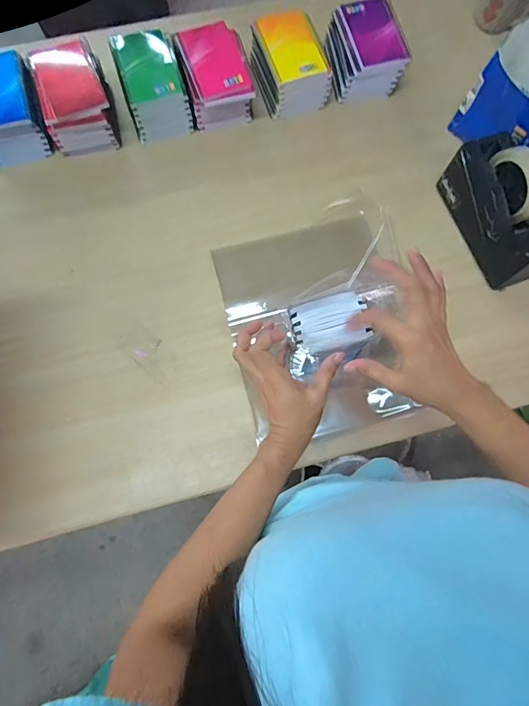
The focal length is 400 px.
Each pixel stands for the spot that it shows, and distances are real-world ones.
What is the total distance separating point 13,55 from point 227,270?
484mm

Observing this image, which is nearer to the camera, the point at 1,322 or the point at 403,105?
the point at 1,322

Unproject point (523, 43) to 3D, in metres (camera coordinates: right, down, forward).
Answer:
(0.461, -0.551, 0.704)

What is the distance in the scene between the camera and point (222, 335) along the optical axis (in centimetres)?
58.5

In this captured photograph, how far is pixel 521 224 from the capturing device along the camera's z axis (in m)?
0.558

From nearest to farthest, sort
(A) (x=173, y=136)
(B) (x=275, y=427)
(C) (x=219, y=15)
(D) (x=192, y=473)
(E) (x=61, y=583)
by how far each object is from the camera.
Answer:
(B) (x=275, y=427) < (D) (x=192, y=473) < (A) (x=173, y=136) < (C) (x=219, y=15) < (E) (x=61, y=583)

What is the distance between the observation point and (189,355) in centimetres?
58.6

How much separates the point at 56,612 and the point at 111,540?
0.314 m

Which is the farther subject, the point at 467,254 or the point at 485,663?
the point at 467,254

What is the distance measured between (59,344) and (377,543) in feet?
1.813

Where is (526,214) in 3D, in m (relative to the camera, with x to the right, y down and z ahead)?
(0.363, -0.192, 0.548)

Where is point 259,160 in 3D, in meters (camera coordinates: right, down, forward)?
(-0.009, -0.326, 0.668)

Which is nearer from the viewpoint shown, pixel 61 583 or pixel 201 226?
pixel 201 226

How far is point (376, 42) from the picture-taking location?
651 millimetres

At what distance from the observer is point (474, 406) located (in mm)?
362

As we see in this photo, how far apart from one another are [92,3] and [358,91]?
1837 mm

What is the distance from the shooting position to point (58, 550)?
4.810ft

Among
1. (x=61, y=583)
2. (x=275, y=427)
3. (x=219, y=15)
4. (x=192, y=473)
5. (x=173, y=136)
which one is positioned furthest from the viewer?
(x=61, y=583)

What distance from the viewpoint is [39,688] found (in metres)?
1.295

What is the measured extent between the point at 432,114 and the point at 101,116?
561 millimetres

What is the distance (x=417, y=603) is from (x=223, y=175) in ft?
2.134

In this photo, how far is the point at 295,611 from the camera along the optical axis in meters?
0.173

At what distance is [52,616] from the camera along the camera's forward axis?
1392 mm
